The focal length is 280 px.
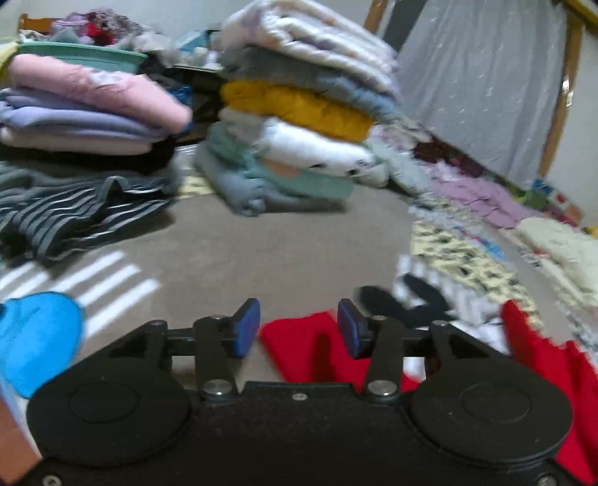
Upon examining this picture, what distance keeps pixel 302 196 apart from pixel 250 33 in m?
0.231

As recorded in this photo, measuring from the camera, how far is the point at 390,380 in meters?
0.062

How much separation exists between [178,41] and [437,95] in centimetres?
154.7

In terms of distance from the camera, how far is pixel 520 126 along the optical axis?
1.192m

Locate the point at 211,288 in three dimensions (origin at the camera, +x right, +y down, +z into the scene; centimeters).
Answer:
(-6.8, 3.7, 20.4)

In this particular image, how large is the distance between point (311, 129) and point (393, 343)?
30.4 centimetres

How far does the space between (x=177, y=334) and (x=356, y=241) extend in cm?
31.4

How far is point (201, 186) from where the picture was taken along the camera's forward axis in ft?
1.198

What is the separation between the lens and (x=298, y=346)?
170 millimetres

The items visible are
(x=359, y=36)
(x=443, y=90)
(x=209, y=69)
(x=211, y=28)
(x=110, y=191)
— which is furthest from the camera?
(x=443, y=90)

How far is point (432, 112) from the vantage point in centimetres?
144.3

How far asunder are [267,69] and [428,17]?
5.925 ft

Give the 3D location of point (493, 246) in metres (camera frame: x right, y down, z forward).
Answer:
(0.581, 0.016, 0.694)

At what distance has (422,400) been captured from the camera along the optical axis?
2.02 inches

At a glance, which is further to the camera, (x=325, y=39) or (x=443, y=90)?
(x=443, y=90)

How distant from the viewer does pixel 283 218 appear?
36.2cm

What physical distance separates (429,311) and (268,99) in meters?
0.298

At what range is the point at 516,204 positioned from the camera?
3.947 ft

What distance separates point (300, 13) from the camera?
0.741 ft

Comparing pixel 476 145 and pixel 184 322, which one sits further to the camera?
pixel 476 145

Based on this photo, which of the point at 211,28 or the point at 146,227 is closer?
the point at 146,227

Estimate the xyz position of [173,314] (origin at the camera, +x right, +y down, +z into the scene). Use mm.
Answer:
(-85, 50, 169)

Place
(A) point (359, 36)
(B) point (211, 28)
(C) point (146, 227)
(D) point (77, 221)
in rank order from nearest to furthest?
(D) point (77, 221) < (C) point (146, 227) < (A) point (359, 36) < (B) point (211, 28)
